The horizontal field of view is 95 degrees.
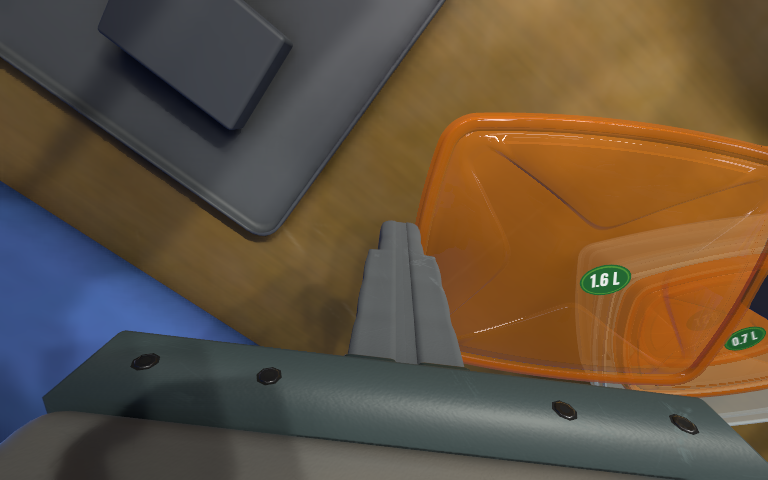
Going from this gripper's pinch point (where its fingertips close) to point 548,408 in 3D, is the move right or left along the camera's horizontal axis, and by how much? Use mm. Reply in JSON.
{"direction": "right", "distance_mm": 24}

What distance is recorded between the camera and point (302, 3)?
24.8 centimetres

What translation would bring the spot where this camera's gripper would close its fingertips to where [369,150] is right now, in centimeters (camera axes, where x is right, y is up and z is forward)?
(-2.0, 7.3, 7.8)

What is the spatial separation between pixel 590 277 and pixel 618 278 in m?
0.016

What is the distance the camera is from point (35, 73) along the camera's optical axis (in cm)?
27.0

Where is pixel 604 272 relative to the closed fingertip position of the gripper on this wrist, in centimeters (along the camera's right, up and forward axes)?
(11.7, -1.8, -0.6)

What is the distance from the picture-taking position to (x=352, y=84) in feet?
0.870

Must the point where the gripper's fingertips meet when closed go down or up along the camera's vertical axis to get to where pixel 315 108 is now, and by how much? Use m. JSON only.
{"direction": "up", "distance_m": 0.101}

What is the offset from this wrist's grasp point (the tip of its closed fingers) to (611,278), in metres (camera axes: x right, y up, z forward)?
(0.122, -0.021, -0.004)

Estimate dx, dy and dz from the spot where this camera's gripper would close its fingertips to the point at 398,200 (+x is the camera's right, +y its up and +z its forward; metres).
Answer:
(0.004, 0.034, 0.091)

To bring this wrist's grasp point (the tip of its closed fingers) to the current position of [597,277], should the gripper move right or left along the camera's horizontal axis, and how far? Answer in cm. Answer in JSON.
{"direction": "right", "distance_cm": 11.4}

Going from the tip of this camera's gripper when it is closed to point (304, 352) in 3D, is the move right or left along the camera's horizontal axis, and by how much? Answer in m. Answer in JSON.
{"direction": "left", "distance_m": 0.025}

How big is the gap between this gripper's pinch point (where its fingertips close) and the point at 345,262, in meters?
0.124

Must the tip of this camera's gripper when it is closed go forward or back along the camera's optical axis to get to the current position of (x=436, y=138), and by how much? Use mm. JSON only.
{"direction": "forward", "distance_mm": 72}

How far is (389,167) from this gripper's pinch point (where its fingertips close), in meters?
0.101

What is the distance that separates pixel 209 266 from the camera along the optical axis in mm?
331

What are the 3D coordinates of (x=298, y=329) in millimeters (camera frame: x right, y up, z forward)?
(-84, -88, 351)

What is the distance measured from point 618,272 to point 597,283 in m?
0.012

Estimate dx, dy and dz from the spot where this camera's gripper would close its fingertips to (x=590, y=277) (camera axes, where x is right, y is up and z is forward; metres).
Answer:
(0.110, -0.021, -0.004)
